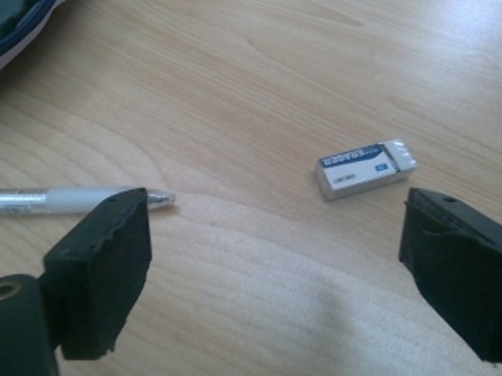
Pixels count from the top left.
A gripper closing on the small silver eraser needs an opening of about 2.0 cm.
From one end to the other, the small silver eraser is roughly 4.4 cm.
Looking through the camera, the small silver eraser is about 15.3 cm away.
